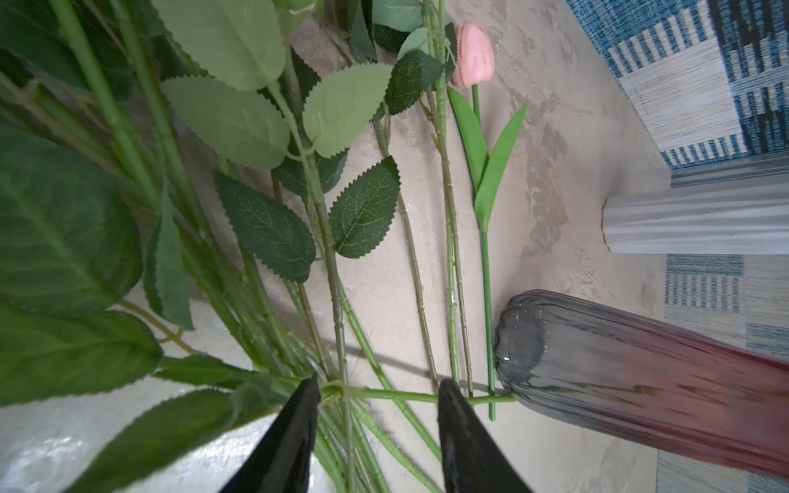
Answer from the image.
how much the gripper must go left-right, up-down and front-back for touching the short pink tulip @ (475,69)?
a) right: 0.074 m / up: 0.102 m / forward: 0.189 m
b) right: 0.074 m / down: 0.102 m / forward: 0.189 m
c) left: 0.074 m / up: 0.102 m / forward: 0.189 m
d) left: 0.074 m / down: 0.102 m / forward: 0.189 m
a)

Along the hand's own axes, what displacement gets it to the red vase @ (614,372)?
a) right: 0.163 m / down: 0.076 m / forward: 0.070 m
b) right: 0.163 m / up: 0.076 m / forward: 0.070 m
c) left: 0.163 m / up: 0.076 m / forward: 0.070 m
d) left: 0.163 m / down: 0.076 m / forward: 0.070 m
a)

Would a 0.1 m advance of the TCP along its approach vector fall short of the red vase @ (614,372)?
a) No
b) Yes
a)

